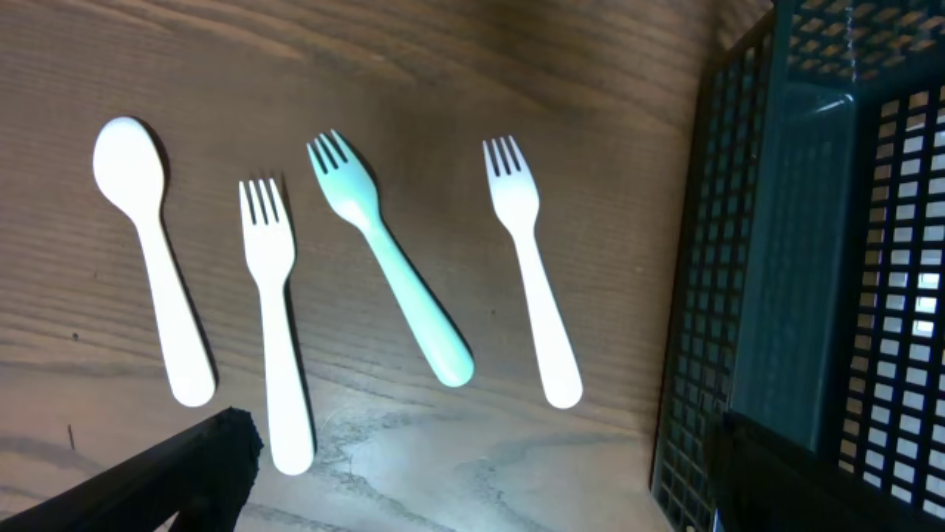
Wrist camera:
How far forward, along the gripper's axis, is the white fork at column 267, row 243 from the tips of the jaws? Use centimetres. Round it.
17 centimetres
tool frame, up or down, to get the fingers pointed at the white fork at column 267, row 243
down
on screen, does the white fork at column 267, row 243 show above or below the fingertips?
above
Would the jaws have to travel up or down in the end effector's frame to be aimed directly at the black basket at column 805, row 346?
down
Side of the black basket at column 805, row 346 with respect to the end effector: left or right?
right
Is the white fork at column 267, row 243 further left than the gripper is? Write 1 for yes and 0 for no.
1
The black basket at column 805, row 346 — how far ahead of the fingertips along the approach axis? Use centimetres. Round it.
17 centimetres
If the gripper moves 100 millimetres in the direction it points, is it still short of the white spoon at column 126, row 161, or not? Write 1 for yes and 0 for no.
1
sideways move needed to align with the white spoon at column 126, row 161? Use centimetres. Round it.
left by 19 centimetres
